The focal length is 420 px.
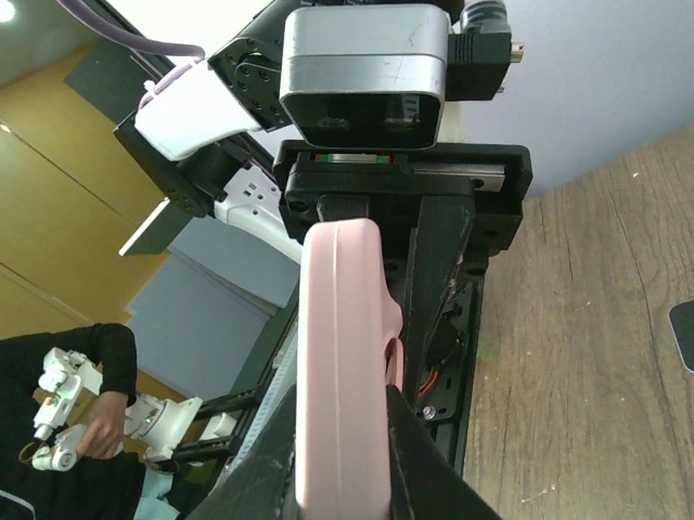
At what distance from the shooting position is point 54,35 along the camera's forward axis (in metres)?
3.096

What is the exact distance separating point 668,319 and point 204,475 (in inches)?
32.77

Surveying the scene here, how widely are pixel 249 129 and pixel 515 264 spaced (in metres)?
0.403

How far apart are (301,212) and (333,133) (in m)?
0.048

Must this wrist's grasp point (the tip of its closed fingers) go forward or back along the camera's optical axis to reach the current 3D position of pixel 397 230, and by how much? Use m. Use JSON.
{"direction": "forward", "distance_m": 0.081}

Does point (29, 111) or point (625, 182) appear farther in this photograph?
point (29, 111)

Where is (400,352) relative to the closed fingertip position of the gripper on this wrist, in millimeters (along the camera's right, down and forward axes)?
(16, -5, 37)

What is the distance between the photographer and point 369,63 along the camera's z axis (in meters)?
0.102

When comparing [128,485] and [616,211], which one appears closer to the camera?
[616,211]

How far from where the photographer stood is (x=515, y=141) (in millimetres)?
645

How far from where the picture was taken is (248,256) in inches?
141.76

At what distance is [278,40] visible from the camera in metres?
0.231

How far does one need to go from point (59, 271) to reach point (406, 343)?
139.04 inches

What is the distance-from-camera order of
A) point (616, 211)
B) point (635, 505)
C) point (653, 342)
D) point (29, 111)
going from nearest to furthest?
point (635, 505)
point (653, 342)
point (616, 211)
point (29, 111)

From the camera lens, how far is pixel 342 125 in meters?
0.122

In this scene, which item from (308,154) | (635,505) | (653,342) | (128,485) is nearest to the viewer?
(308,154)

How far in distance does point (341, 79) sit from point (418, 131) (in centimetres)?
2.9

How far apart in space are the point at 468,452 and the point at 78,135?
361.7 centimetres

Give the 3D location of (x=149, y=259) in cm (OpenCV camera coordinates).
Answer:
(-153.0, -0.4, 329.1)

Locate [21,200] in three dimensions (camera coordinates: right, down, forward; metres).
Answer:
(-2.287, -0.417, 2.956)

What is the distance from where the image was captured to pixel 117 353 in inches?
38.22

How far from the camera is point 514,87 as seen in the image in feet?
1.943

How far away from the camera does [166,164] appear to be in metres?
0.418

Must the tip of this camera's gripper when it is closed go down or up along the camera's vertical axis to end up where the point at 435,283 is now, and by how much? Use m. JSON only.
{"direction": "up", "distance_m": 0.026}

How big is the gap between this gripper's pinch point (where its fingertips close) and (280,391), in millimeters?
771

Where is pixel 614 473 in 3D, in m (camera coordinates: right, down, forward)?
(0.204, 0.162, 0.317)
